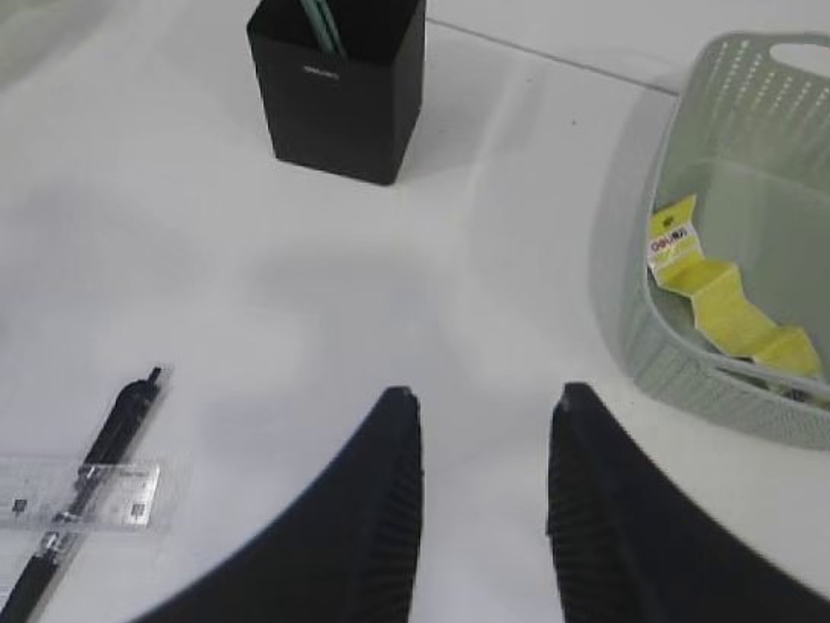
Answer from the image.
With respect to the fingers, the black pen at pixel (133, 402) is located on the left.
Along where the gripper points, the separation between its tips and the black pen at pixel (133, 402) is 20 cm.
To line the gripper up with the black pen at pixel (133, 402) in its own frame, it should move 16 cm left and 14 cm down.
